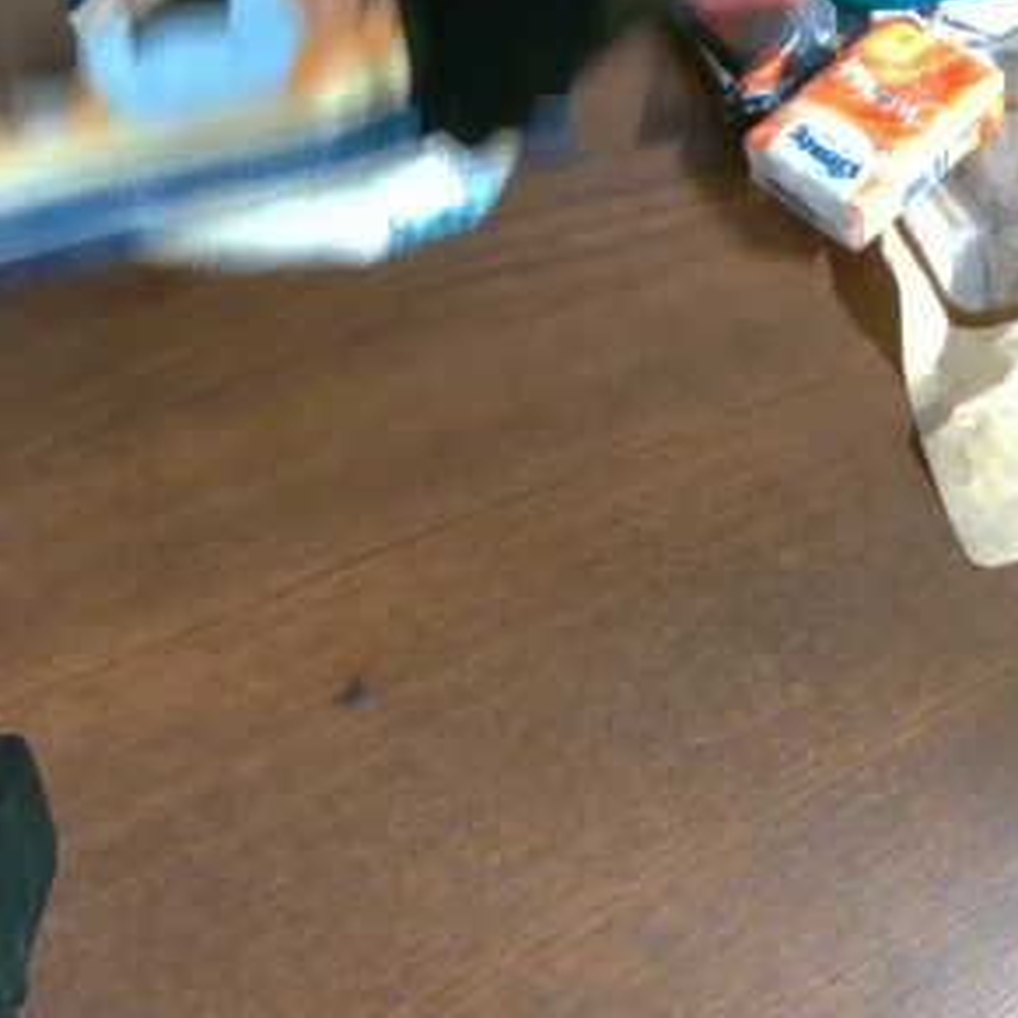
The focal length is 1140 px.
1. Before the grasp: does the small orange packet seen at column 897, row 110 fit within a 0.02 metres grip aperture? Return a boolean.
false
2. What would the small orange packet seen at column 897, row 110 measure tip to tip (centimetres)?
8.0
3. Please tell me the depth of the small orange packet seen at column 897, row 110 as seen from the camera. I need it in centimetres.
37.5
